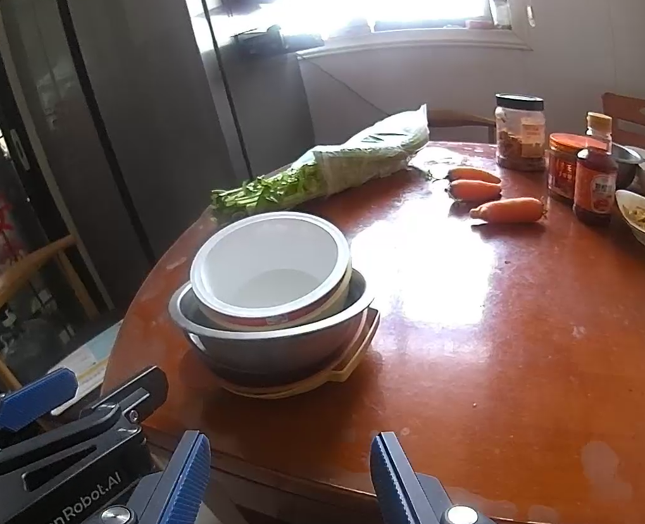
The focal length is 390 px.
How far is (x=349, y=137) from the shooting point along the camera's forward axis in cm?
159.5

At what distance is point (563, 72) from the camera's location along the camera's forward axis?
1.17 meters

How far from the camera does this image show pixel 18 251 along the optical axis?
1306 millimetres

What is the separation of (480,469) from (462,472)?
0.039 ft

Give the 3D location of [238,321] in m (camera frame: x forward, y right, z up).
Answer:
(0.228, -0.050, -0.035)

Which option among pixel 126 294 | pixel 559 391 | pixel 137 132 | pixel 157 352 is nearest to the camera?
pixel 559 391

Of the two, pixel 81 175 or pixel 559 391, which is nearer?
pixel 559 391

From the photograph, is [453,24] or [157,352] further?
[453,24]

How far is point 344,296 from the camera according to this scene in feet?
0.85

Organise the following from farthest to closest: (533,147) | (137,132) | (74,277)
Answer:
(137,132) > (74,277) > (533,147)

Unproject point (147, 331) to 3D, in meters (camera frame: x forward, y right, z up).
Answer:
(0.383, -0.186, -0.069)

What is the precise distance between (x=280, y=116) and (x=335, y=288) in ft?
4.04

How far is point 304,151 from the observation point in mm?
1534

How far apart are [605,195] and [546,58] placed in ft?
3.72

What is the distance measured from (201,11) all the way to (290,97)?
0.55m

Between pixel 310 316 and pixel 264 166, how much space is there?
109.6cm

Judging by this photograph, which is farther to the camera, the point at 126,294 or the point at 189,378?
the point at 126,294

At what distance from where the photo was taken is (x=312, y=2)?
1383 millimetres

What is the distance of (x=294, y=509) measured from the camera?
0.24 meters

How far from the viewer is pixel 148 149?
1137 mm

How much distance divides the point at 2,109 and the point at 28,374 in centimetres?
114.4

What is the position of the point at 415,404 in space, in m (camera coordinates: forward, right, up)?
(0.256, 0.067, -0.098)

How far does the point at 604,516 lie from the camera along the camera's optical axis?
0.497ft
